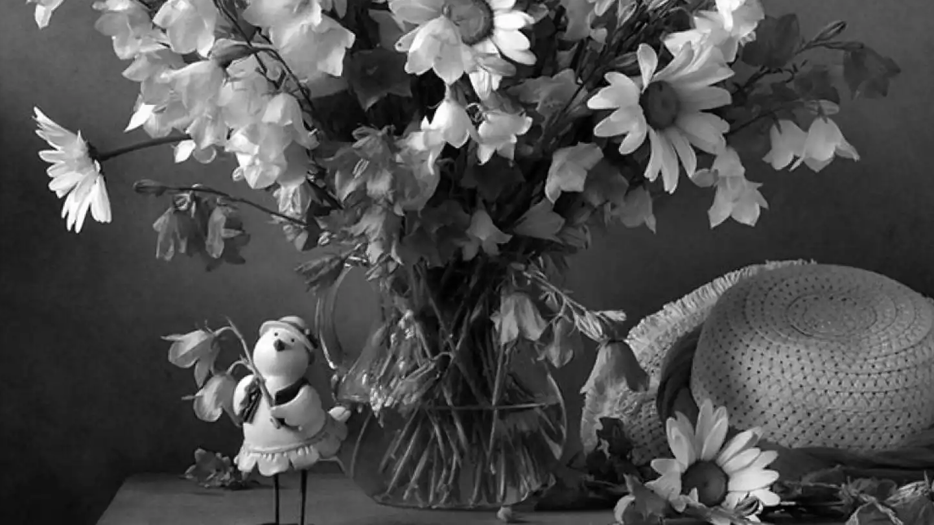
* **the glass vase measured width:** 0.124 m
* **width across the flower stem at (240, 201):** 0.003 m
* **depth at the flower stem at (240, 201):** 1.155 m
